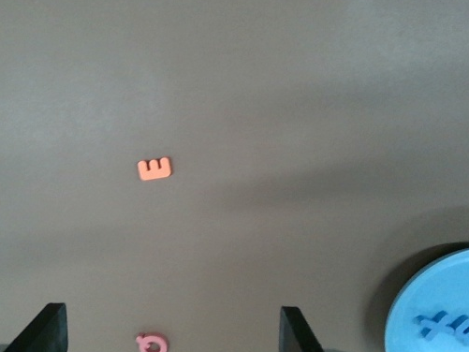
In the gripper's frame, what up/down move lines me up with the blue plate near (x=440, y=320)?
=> down 104 millimetres
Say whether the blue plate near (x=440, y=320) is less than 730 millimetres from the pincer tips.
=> yes
